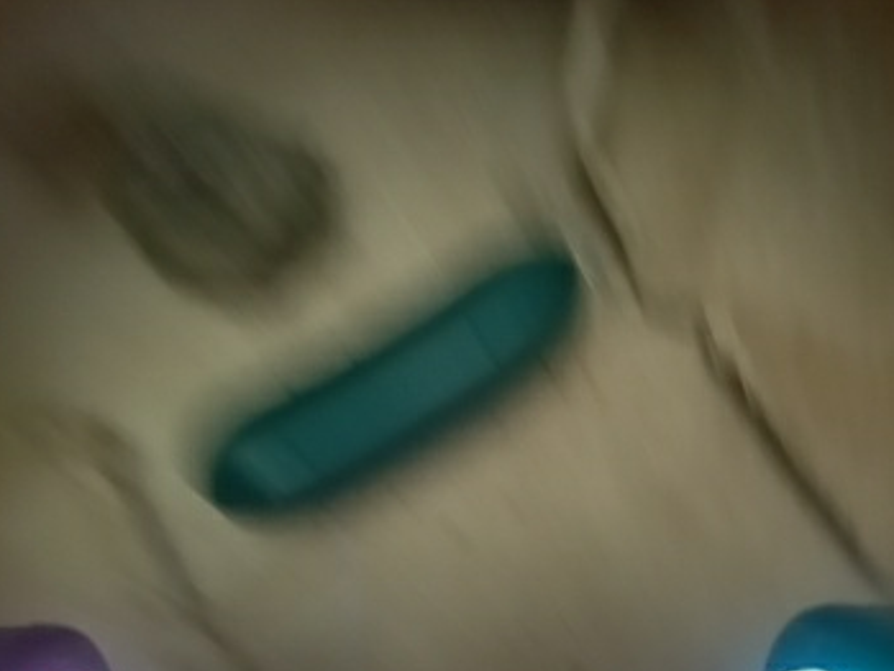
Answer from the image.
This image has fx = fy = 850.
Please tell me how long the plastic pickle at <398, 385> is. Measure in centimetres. approx. 8 cm
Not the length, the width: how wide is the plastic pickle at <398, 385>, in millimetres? approx. 20 mm
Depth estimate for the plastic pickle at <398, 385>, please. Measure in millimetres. approx. 152 mm
